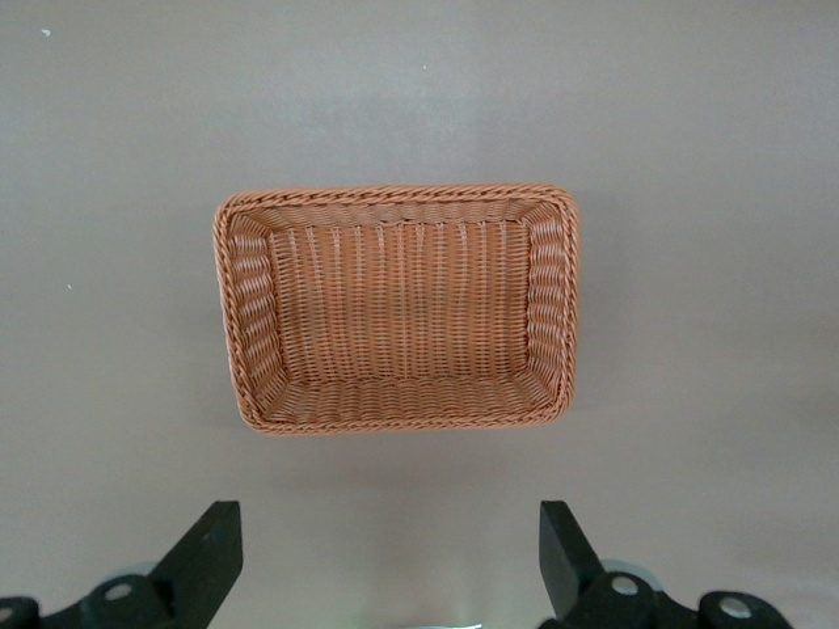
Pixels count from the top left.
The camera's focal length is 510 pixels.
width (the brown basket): 24.0 centimetres.
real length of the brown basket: 33.9 centimetres.
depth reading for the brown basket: 54.9 centimetres.
